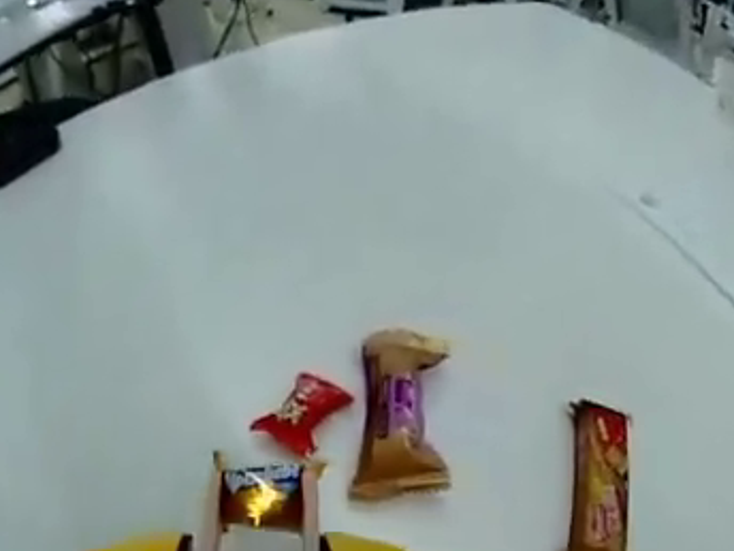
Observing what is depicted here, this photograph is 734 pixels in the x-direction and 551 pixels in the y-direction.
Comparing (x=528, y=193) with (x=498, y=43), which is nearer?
(x=528, y=193)

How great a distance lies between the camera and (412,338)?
8.31 inches

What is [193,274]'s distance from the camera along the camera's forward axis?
0.260 m

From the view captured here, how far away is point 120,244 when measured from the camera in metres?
0.280

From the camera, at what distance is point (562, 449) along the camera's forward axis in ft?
0.629

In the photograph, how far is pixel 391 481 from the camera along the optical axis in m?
0.169

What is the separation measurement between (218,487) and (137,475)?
3.66 inches

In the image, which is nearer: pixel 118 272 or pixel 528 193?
pixel 118 272

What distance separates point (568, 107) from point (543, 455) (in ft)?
1.250

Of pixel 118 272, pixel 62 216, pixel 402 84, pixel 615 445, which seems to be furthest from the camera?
pixel 402 84

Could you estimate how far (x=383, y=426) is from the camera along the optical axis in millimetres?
177

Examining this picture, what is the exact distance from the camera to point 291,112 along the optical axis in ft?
1.312

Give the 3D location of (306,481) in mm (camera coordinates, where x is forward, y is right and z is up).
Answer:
(119, -15, -58)

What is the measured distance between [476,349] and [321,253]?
0.108 metres

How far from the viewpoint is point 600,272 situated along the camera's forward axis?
10.62 inches

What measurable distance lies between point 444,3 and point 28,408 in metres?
2.021

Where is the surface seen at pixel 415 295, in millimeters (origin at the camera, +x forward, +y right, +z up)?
(251, 27, -11)
